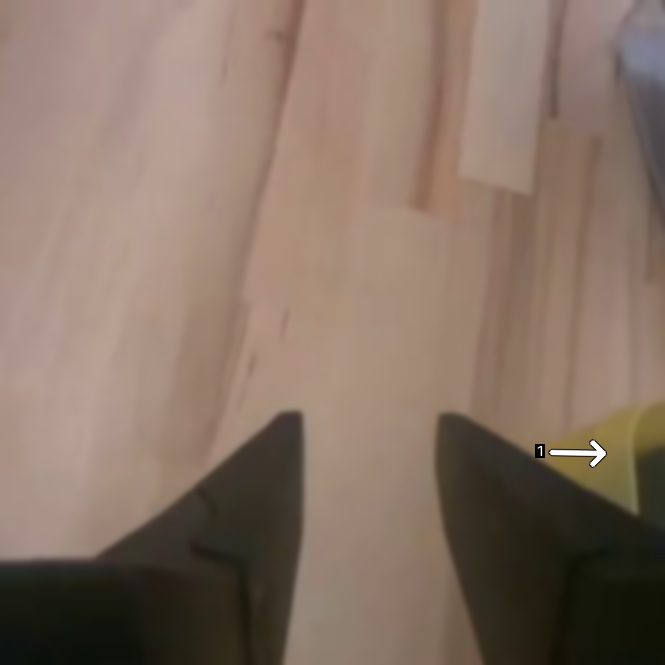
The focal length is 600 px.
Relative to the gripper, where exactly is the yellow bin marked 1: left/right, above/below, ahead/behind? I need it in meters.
The yellow bin marked 1 is 0.098 m right, 0.068 m down and 0.104 m forward.
